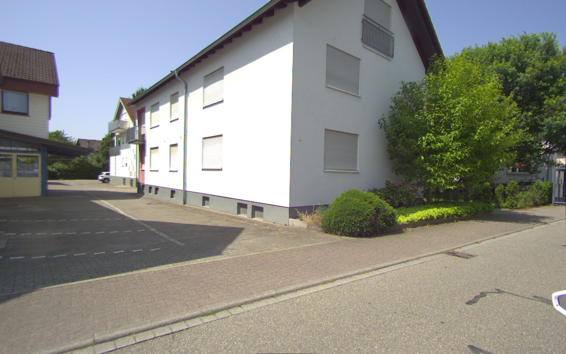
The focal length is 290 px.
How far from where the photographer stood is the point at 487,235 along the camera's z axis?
776 cm

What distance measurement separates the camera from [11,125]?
15958 mm

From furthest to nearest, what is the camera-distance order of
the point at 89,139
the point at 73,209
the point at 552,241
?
1. the point at 89,139
2. the point at 73,209
3. the point at 552,241

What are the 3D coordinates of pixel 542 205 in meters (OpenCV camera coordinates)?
(13.86, 1.35, 15.65)

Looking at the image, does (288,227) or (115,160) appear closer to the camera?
(288,227)

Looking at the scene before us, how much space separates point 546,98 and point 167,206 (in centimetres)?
2324

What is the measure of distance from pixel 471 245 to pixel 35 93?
2198 cm

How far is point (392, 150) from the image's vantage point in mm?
11819

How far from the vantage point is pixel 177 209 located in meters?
12.8

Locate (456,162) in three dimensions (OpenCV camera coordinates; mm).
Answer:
(6110, -570, 10329)

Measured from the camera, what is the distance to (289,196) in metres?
8.88

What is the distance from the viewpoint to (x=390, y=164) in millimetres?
11291

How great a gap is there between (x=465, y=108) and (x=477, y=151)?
1.72 metres

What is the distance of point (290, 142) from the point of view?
884 cm

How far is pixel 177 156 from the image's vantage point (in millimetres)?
15657

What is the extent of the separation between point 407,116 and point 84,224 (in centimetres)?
1146

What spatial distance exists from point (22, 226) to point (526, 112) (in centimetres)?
2572

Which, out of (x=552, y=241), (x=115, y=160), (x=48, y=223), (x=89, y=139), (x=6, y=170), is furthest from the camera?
(x=89, y=139)

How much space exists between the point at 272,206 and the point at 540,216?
10.5 metres

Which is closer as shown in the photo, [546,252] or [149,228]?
[546,252]

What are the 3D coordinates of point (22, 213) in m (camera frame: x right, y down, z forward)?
(-9.91, 1.25, 10.96)

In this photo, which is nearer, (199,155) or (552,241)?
(552,241)

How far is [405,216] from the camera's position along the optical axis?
8596 mm
